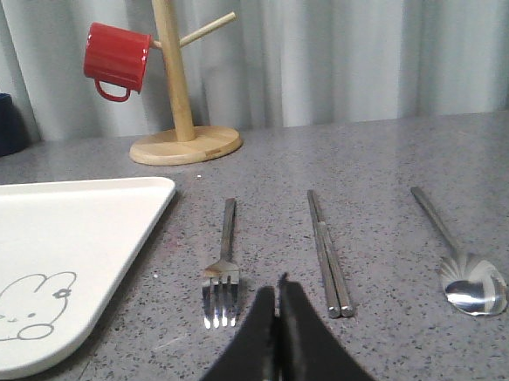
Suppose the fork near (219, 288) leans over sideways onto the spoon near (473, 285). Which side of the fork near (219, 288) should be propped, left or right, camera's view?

Right

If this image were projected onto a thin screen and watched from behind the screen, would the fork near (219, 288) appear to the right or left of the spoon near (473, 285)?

Right

